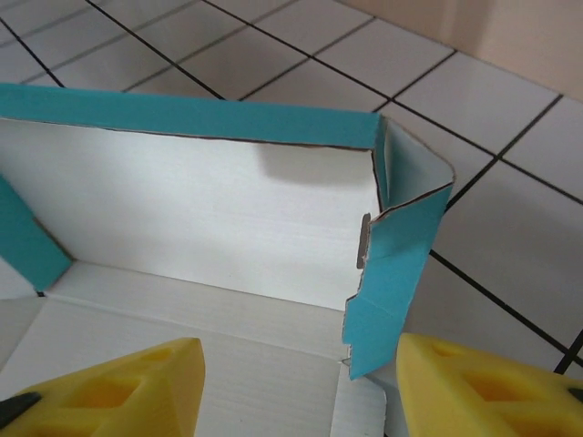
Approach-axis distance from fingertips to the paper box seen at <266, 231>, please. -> 77 mm
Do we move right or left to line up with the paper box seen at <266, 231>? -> left
